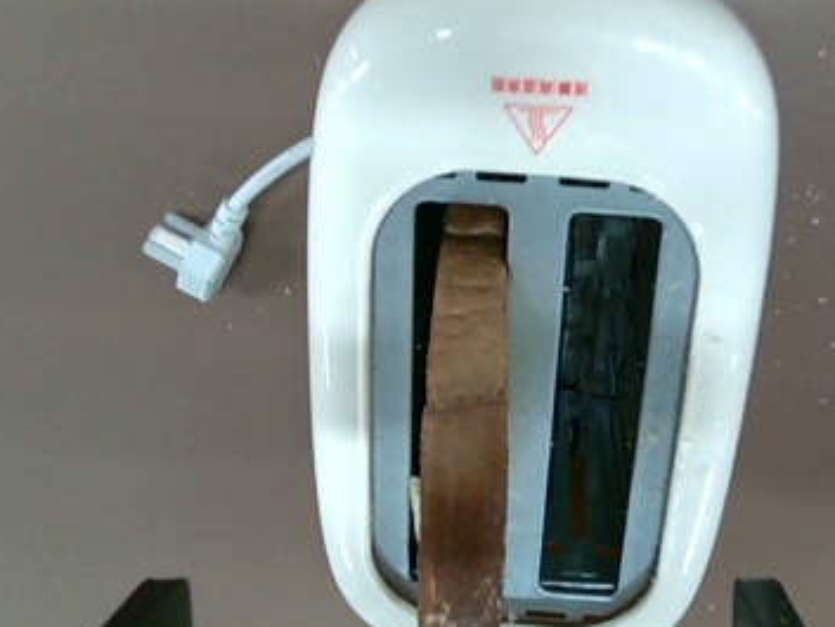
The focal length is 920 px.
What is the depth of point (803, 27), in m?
0.38
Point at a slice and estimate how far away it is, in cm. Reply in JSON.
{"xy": [462, 455], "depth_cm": 19.7}
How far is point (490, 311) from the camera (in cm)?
23.0
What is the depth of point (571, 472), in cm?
28.9
